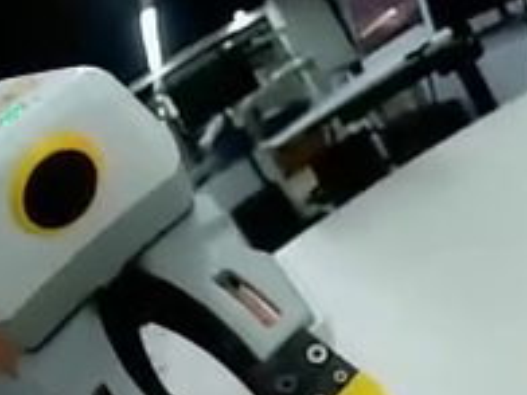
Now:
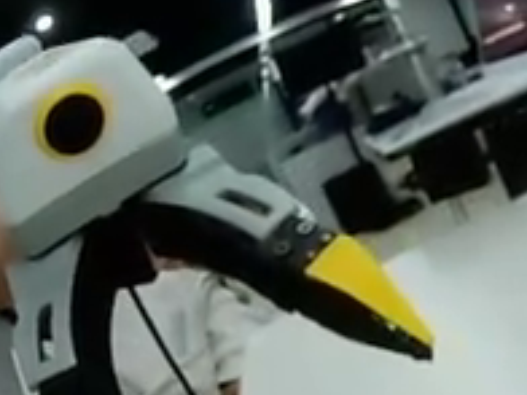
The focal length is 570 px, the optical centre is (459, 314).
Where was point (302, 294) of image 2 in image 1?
moved
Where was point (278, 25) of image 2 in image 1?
[169, 61]
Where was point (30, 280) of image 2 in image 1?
moved
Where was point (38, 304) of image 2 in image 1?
moved
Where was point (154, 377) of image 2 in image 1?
out of view
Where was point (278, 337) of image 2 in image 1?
hidden
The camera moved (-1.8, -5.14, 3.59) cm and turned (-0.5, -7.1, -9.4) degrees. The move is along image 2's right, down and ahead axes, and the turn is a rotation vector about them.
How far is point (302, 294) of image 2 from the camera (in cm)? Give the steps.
Same point in image 1: it moved, so can't triangulate
Depth ≈ 18.0 cm
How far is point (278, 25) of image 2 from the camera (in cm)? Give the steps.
Same point in image 1: (169, 61)
Lens distortion: too large to triangulate
Depth ≈ 431.6 cm
